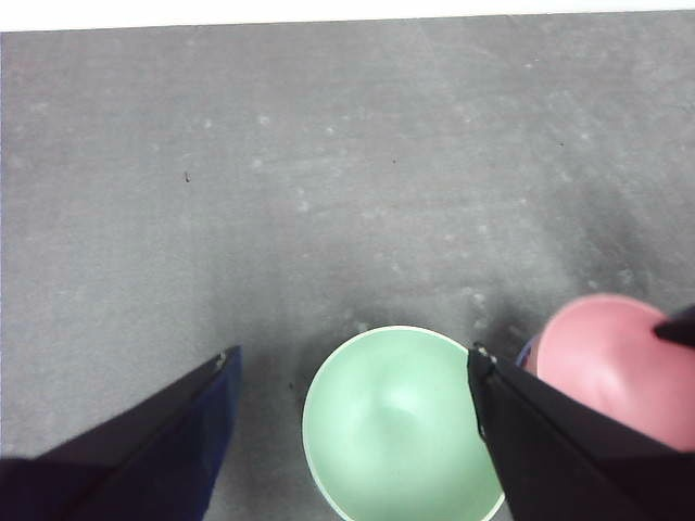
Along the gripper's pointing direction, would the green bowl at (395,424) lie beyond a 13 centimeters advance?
yes
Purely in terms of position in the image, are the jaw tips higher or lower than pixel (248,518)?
higher
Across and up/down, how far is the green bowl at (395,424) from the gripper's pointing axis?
right by 0.033 meters, down by 0.198 meters
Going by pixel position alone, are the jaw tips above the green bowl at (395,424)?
yes
